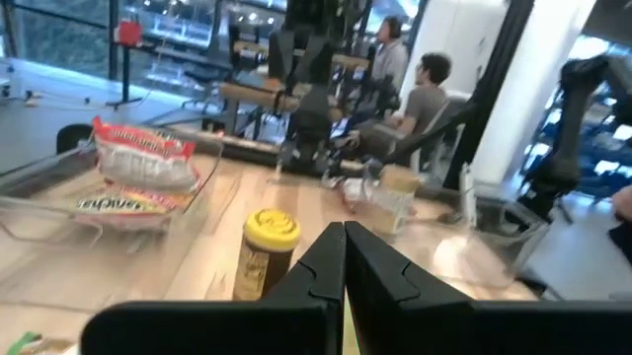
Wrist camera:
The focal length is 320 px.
**Question:** Can you estimate how far the surface at (209,266) is from the yellow-lidded jar at (269,250)?
**Answer:** 0.5 feet

**Question:** Please determine how far apart the surface at (197,44) and the surface at (42,124) are.
**Answer:** 6.6 feet

**Question:** Give me the range from the camera to the surface at (209,266).
**Answer:** 1.2 feet

**Question:** Which is further into the scene, the surface at (453,19) or the yellow-lidded jar at (269,250)?
**Answer:** the surface at (453,19)

**Question:** How far does the camera sit from the surface at (520,67)?
**Answer:** 8.9 feet

**Question:** Pick the nearer of the surface at (454,49) and the surface at (397,199).
**Answer:** the surface at (397,199)

**Question:** Guess how far the surface at (197,44) is from the lens.
**Answer:** 13.7 feet

**Question:** Give me the range from the camera to the surface at (42,124).
**Answer:** 9.9 feet

